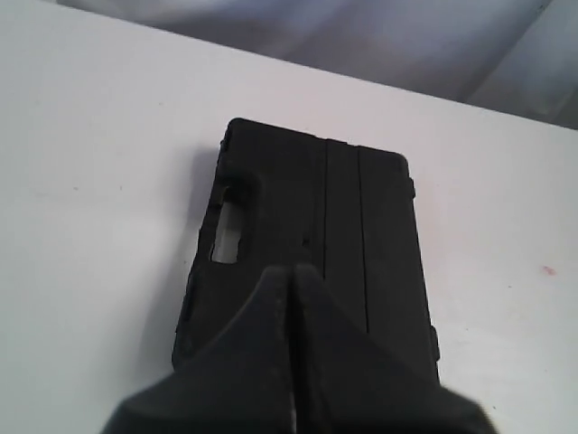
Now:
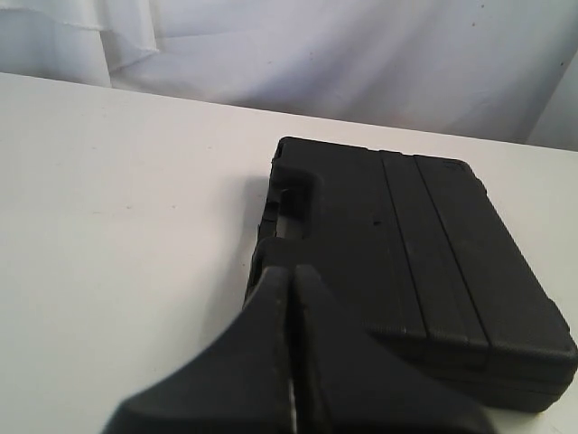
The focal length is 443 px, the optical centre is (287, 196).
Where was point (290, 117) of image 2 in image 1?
[245, 59]
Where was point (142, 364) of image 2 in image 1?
[91, 371]
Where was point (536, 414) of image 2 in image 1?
hidden
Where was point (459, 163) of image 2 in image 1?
[397, 157]
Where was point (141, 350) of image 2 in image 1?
[90, 356]
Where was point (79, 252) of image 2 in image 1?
[28, 247]
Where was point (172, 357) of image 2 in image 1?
[117, 363]
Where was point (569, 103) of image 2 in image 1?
[533, 53]
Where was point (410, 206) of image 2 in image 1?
[339, 226]
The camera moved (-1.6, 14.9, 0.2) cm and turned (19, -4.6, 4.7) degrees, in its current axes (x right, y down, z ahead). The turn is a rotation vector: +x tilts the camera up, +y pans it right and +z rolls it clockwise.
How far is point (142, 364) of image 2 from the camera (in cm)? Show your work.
Match in image 1: (91, 371)
Lens distortion: small
With the camera's turn undone = (91, 371) rotated by (-19, 4.6, -4.7) degrees = (118, 583)
Shift in y = 583 - 364 = 219 px
Pixels from centre = 583 - 196 = 387 px
Depth = (focal length · move down - pixels from centre · move ahead) / shift = (443 · 14.9 - 387 · 0.2) / 219 = (6600.7 - 77.4) / 219 = 6523.3 / 219 = 29.8 cm
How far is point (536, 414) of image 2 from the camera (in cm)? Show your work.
Match in image 1: hidden, so can't triangulate
Depth ≈ 30.6 cm
